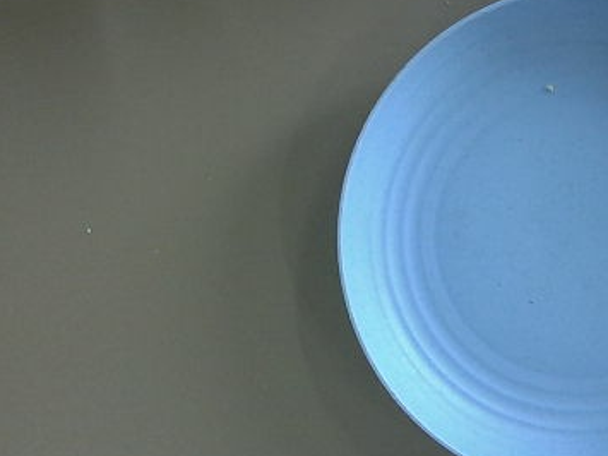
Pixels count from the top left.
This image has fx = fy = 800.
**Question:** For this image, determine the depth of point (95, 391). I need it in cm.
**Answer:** 38.9 cm

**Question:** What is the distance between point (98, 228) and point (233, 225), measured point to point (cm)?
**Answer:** 6.4 cm

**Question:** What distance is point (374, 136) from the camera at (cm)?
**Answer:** 35.6 cm

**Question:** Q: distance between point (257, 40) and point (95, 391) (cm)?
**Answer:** 18.4 cm

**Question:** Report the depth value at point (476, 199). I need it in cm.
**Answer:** 36.8 cm

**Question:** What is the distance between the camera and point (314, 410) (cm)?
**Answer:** 38.0 cm

